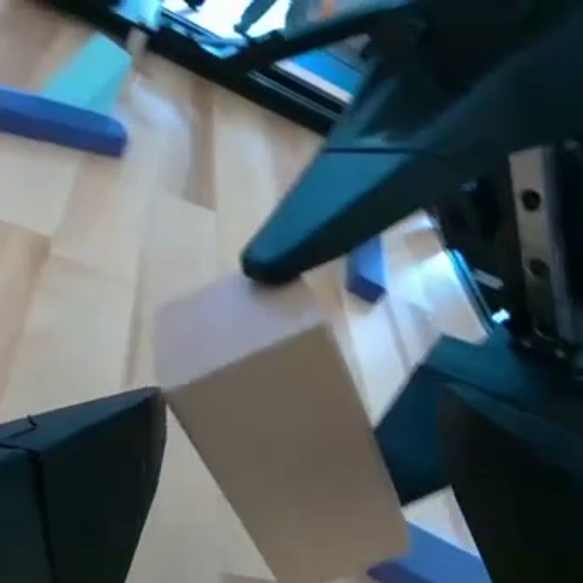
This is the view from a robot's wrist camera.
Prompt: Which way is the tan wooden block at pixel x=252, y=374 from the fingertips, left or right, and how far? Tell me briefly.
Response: Just about 0.9 centimeters left.

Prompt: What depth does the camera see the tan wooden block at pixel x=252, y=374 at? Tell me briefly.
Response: I'd estimate 9.7 centimeters.

